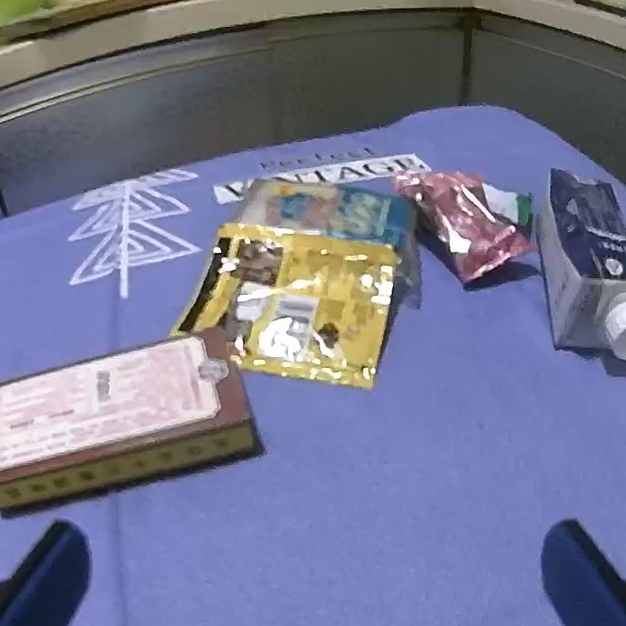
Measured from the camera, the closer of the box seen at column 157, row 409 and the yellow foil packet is the box.
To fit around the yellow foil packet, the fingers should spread 9.9 cm.
